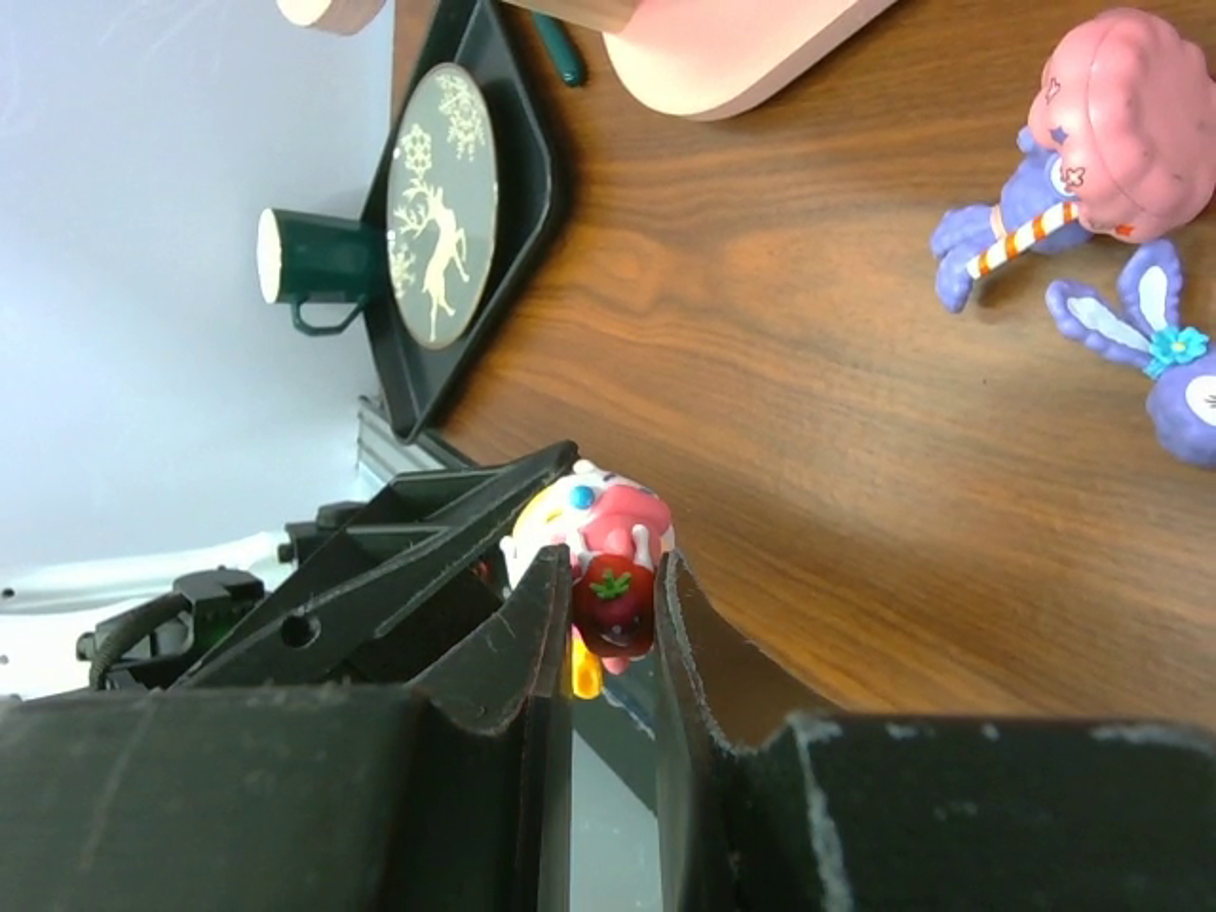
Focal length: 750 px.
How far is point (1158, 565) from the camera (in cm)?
22.8
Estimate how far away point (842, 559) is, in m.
0.324
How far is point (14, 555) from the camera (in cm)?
67.8
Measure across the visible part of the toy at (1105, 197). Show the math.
Physical size ≈ 4.5 cm
Endpoints: (1019, 141), (1160, 234)
Apparent size = √((1160 − 1019)² + (234 − 141)²) = 169 px
